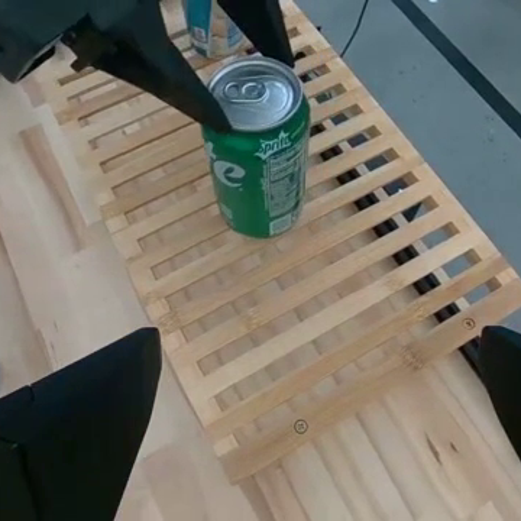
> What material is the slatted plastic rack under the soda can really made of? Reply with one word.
Wood
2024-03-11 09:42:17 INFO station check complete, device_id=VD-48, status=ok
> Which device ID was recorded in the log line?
The log line recorded the device ID VD-48.
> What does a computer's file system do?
Organizes and tracks stored files
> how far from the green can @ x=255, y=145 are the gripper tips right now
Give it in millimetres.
177
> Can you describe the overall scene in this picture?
A green soda can stands on a slatted wooden rack, with dark gripper fingers reaching in around it and another can partly visible behind. The rack rests on a pale wooden surface, and a grey floor with a dark stripe shows at the upper right. Two more dark gripper tips poke in from the lower left and right edges.
